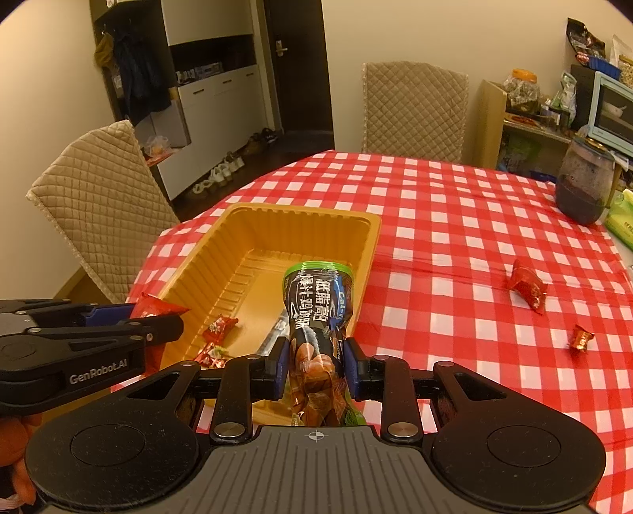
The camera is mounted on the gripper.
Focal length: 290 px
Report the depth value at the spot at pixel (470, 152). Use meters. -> 1.177
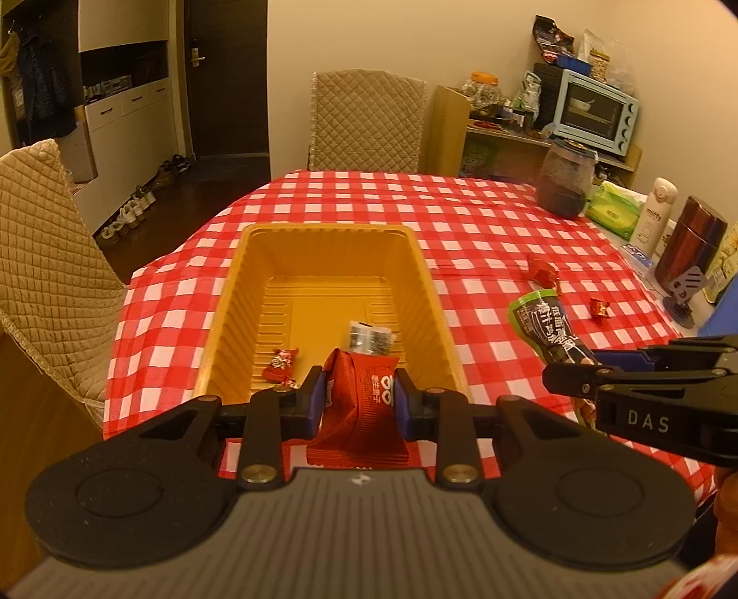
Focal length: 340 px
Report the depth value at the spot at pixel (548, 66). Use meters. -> 1.040
